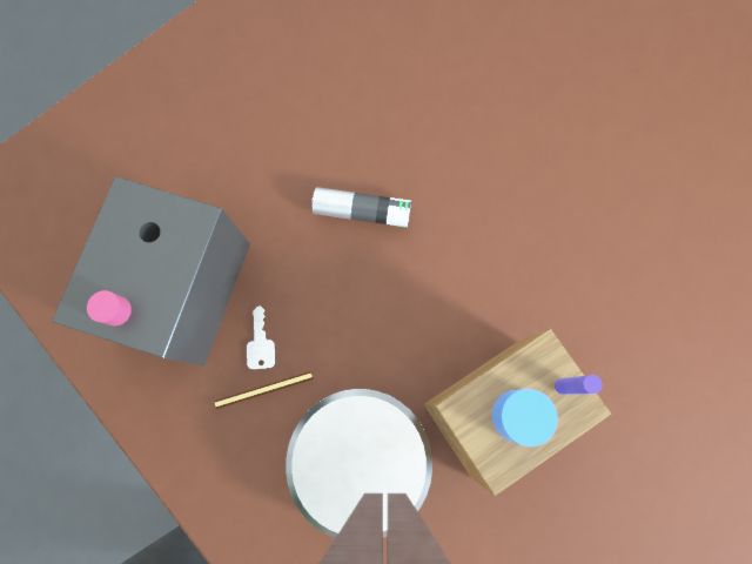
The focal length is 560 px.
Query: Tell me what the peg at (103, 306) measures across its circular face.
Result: Around 1.6 centimetres
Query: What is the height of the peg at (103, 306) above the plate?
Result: Around 1.4 centimetres
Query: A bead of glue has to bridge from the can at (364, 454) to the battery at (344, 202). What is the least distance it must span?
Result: Around 11.0 centimetres
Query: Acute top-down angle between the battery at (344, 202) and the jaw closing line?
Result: Around 8°
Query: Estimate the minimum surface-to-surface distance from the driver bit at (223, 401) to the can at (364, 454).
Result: Around 1.6 centimetres
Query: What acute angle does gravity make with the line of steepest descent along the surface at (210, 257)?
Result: Around 0°
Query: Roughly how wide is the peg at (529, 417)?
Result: Around 2.7 centimetres
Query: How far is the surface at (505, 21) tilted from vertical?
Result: Around 90°
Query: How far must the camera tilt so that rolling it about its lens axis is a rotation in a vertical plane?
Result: Around 78°
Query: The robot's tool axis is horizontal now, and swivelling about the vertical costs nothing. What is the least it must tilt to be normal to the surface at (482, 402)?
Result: Around 90°
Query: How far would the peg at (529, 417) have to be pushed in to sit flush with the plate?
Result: Around 2.3 centimetres
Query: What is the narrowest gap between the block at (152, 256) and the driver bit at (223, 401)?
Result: Around 2.4 centimetres
